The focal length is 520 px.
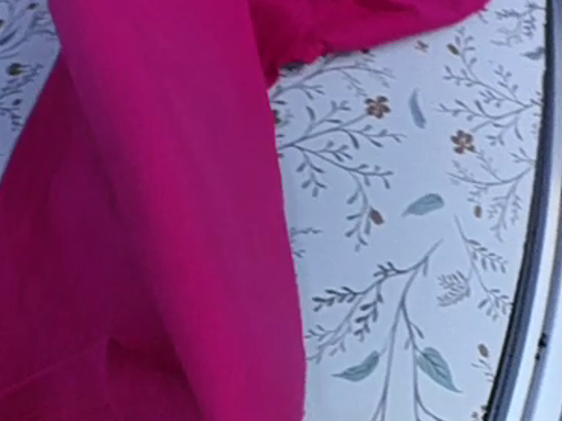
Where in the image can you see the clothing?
[161, 153]

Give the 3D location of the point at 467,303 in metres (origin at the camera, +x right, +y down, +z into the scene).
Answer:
(0.113, 0.055, 0.295)

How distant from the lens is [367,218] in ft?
1.010

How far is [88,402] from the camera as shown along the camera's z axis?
0.797 ft

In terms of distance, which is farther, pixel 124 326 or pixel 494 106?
pixel 494 106

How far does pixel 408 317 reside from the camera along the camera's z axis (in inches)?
11.37

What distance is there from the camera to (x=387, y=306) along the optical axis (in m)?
0.290

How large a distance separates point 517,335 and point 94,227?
260 mm

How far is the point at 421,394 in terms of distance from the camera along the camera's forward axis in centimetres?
27.4

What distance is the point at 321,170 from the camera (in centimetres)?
31.6

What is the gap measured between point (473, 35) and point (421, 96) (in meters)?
0.082

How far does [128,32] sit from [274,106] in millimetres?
200

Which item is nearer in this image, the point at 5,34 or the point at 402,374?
the point at 402,374

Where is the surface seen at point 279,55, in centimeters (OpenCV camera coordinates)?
(0.0, -10.4, 33.6)

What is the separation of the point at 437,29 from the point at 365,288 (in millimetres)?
208

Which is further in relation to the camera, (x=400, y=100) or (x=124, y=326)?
(x=400, y=100)

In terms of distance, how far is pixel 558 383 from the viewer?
11.07 inches

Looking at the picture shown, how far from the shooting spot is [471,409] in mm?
273
